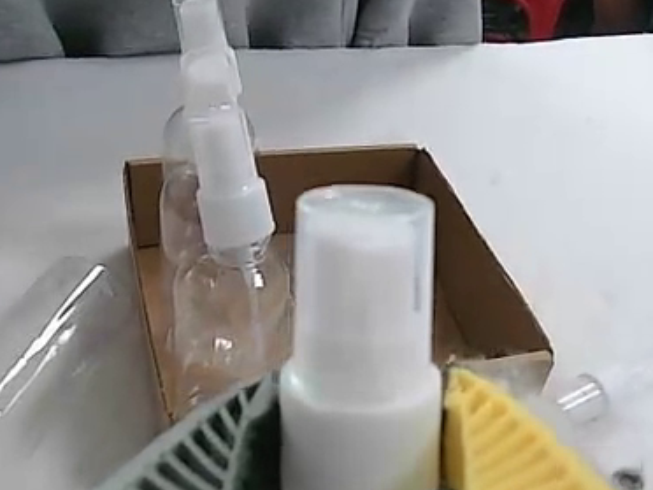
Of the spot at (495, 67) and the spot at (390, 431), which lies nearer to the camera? The spot at (390, 431)
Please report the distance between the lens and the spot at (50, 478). Around 0.314 metres
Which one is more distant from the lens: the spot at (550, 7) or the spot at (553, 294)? The spot at (550, 7)
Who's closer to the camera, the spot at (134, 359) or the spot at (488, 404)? The spot at (488, 404)
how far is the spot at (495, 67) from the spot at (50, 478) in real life Around 0.444 metres
